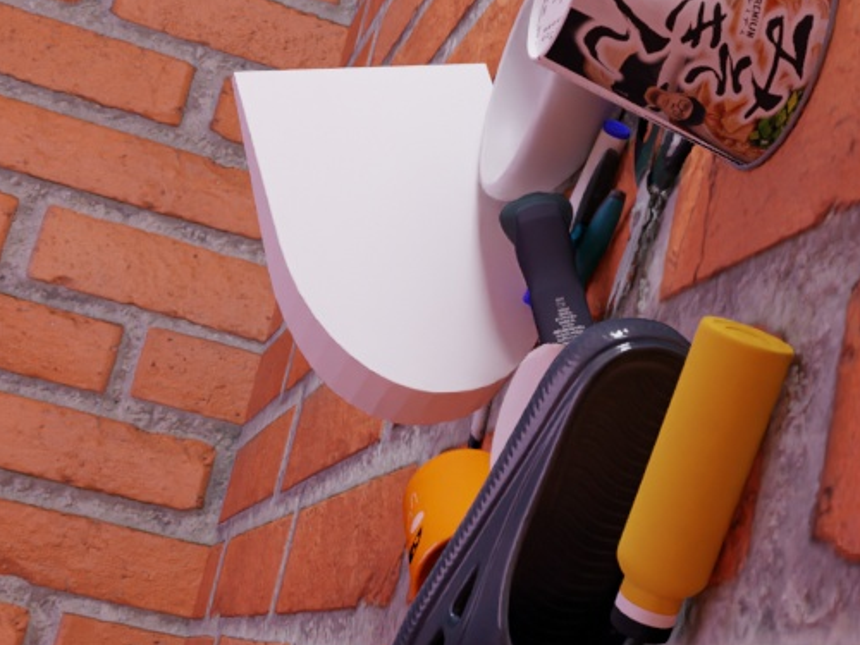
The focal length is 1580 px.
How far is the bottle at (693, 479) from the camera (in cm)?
69.6
